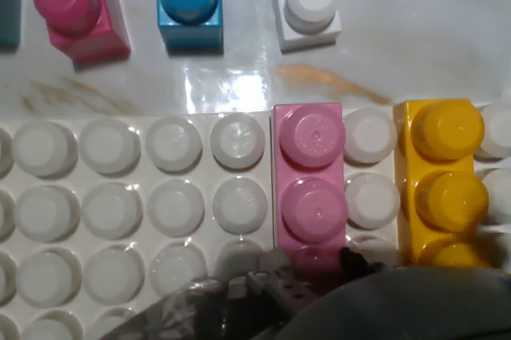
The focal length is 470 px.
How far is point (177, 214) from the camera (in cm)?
22.5
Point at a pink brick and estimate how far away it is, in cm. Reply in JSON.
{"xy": [307, 124], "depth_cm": 18.5}
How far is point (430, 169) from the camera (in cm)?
22.4
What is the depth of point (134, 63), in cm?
26.4
